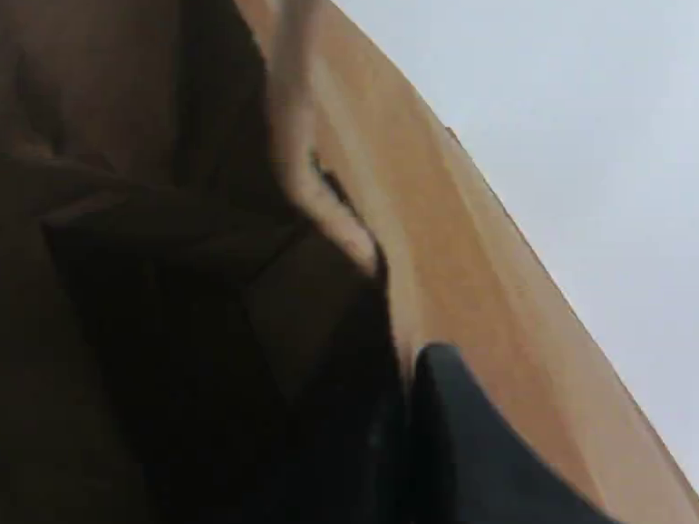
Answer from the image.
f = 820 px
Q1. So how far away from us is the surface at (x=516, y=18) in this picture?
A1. About 34.9 cm

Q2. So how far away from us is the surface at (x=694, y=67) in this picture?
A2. About 32.2 cm

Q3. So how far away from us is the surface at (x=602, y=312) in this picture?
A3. About 32.6 cm

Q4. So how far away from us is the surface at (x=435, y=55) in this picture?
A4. About 35.9 cm

